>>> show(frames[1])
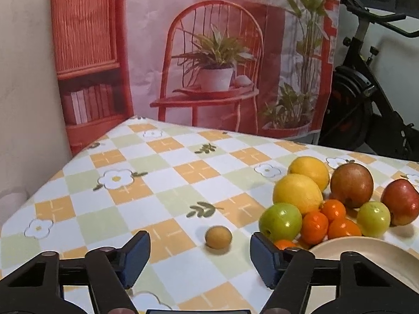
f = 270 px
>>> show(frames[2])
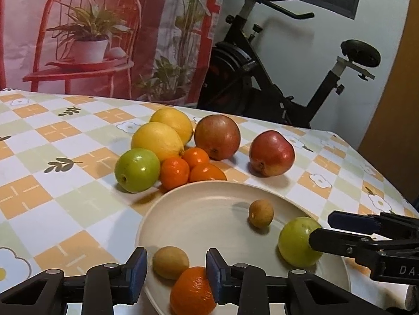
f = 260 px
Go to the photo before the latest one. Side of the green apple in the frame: right.
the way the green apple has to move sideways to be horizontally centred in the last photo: right.
